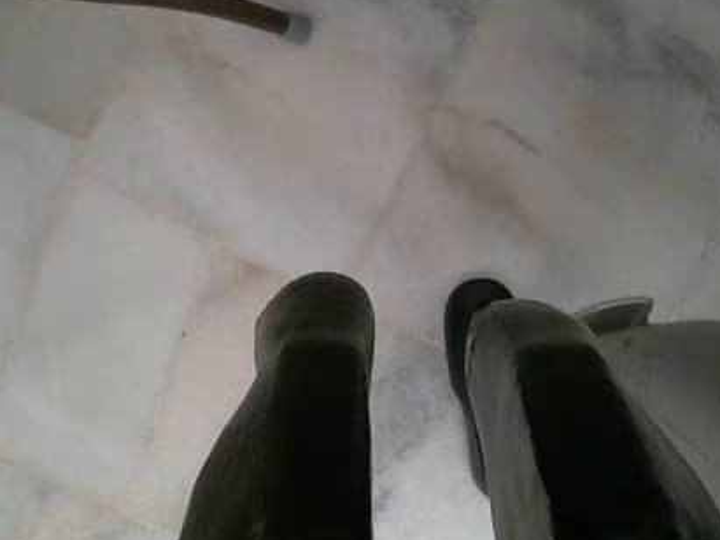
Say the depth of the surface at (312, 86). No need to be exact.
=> 0.64 m
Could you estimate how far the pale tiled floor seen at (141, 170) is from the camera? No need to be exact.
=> 0.65 m
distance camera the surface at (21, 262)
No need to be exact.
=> 0.65 m
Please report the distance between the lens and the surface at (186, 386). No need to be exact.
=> 0.65 m
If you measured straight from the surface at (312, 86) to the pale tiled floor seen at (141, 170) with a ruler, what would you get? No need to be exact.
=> 0.17 m
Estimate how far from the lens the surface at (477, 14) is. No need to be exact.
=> 0.64 m
